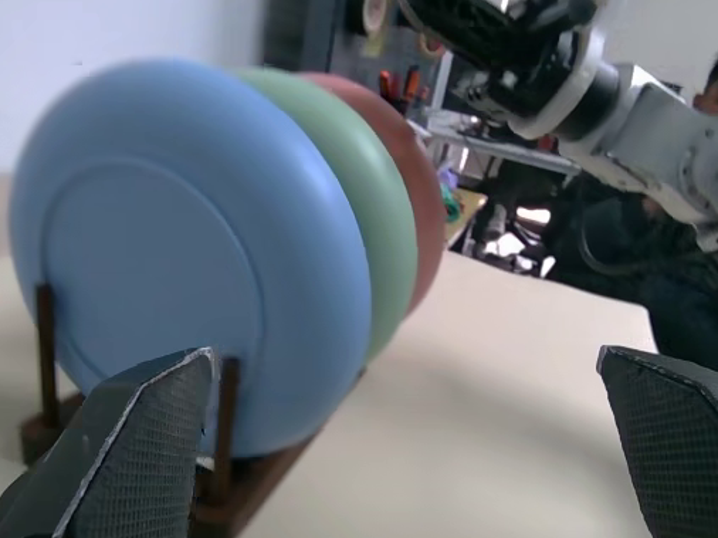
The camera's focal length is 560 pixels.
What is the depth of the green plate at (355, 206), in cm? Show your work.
Physical size ≈ 12.8 cm
Edge pixels: (297, 77), (404, 314)
Size in pixels = √((404 - 297)² + (314 - 77)²) = 260 px
Distance from the camera = focal length × physical size / size in pixels = 560 × 12.8 / 260 = 27.6 cm
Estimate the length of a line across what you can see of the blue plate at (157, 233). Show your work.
Physical size ≈ 15.6 cm
Edge pixels: (16, 175), (369, 322)
Size in pixels = √((369 - 16)² + (322 - 175)²) = 382 px
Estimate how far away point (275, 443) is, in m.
0.25
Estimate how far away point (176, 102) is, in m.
0.20
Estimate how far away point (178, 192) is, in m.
0.20
